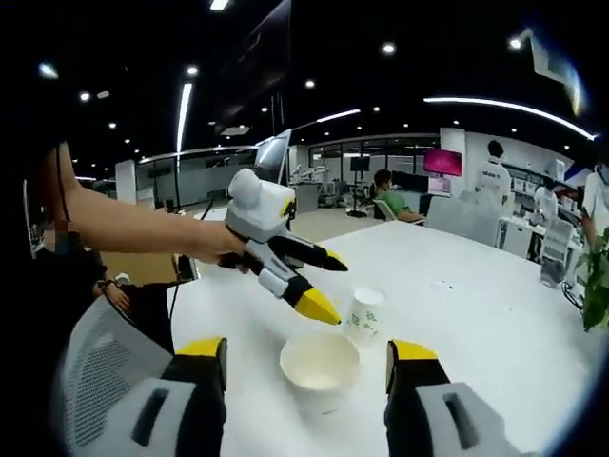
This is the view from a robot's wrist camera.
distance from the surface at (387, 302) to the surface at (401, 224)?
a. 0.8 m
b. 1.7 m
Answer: a
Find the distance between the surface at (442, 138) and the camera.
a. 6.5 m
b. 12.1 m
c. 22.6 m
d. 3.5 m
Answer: d
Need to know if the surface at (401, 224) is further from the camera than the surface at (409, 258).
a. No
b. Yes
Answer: b
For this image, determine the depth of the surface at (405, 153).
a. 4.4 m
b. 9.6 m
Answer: a
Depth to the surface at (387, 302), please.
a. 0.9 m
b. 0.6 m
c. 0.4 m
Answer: c
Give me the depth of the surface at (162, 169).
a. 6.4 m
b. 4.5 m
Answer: b
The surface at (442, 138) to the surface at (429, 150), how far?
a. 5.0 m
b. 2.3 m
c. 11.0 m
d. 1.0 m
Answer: b
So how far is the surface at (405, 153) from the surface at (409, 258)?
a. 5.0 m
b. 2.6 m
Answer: a
